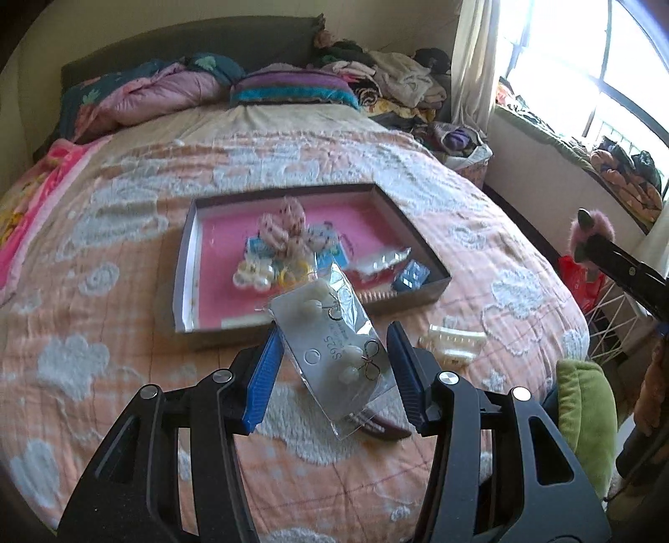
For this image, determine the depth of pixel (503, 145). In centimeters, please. 135.7
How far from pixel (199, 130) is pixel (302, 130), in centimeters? 34.6
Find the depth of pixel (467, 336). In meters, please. 0.248
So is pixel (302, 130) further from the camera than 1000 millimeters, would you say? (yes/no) no
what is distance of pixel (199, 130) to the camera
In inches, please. 26.4
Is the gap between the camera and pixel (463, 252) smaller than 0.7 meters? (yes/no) yes
